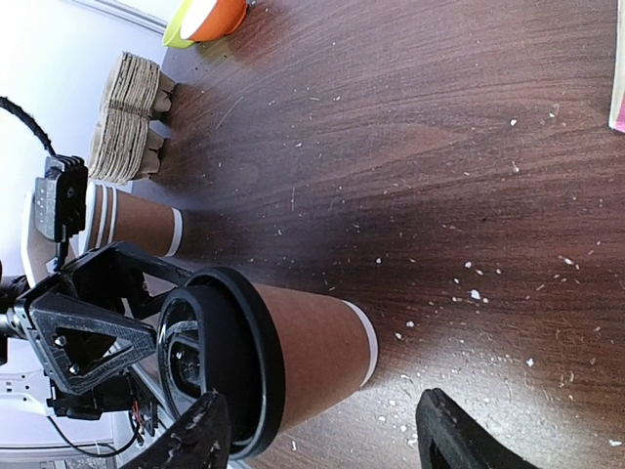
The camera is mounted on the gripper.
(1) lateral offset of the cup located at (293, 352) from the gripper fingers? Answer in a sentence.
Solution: The left-right offset of the cup located at (293, 352) with respect to the end effector is 0.4 inches left.
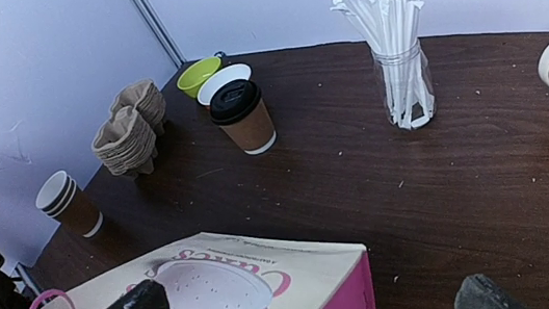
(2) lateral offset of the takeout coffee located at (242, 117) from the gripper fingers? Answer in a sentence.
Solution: The left-right offset of the takeout coffee located at (242, 117) with respect to the end effector is 3.7 inches left.
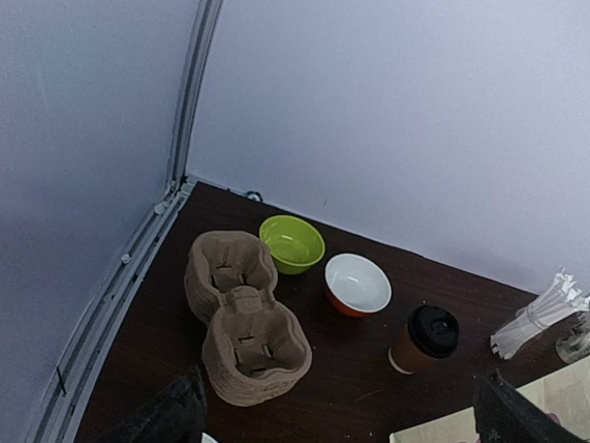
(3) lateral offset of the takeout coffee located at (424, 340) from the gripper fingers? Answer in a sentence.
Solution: The left-right offset of the takeout coffee located at (424, 340) with respect to the end effector is 4.6 inches right.
